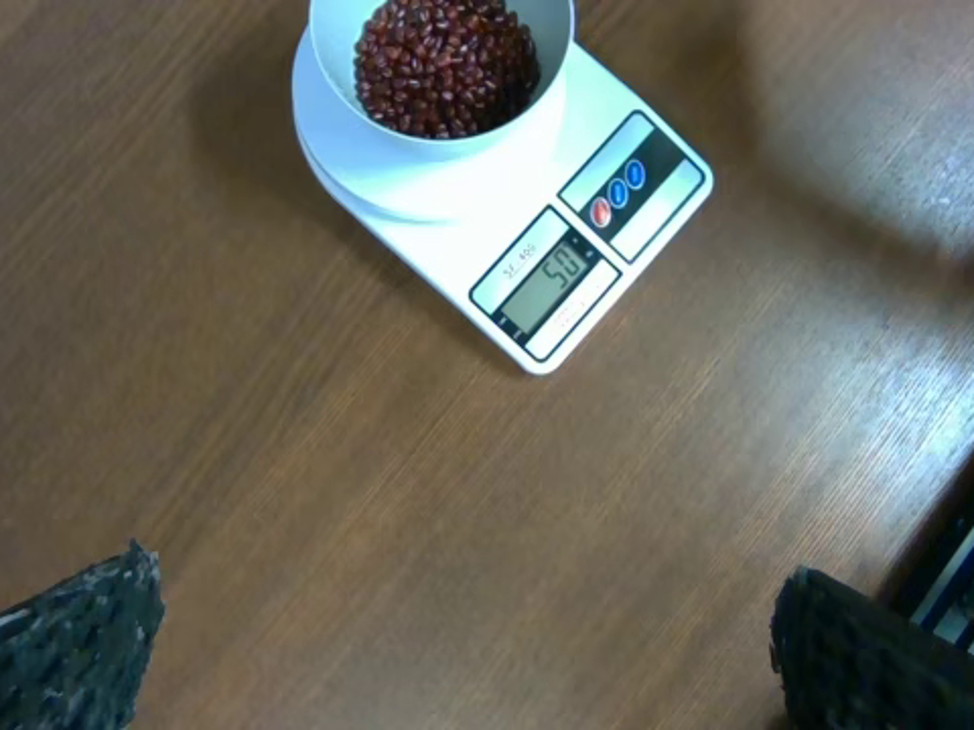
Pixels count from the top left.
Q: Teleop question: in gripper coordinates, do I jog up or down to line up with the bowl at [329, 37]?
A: up
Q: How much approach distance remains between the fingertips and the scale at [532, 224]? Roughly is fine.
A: approximately 28 cm
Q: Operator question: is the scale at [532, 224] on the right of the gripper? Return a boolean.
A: true
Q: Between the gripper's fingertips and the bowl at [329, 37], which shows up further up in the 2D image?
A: the bowl at [329, 37]
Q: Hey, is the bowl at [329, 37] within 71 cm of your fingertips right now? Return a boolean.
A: true
